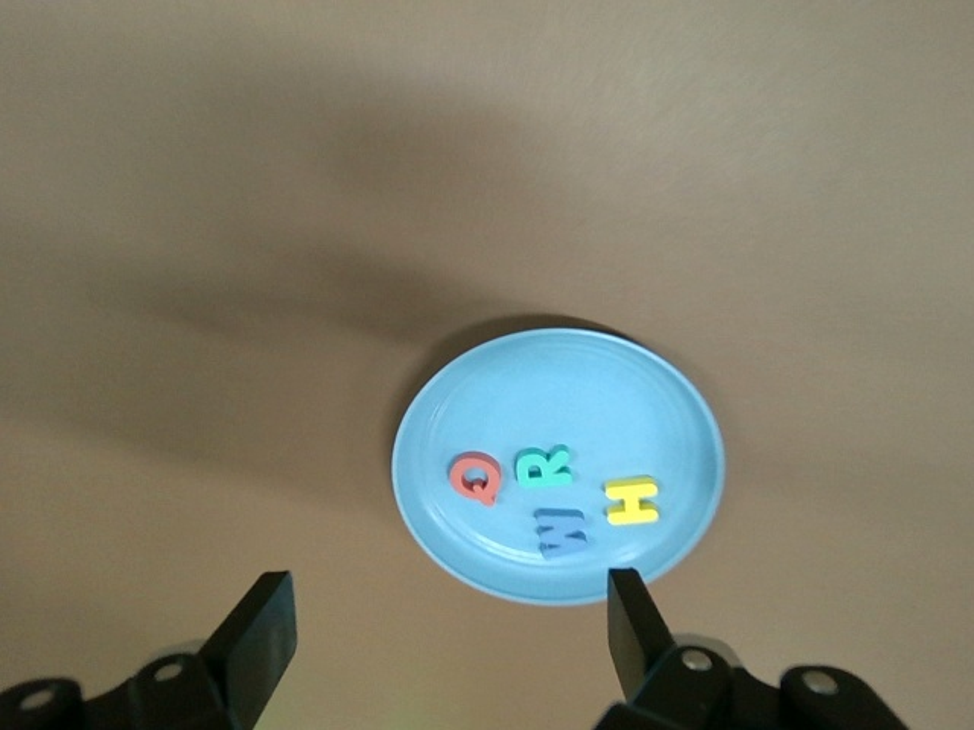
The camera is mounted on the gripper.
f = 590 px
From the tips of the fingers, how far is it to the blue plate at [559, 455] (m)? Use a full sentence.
The blue plate sits 0.203 meters from the gripper's fingertips.
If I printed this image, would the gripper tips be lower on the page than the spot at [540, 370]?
Yes.
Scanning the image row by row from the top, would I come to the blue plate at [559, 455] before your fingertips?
Yes.
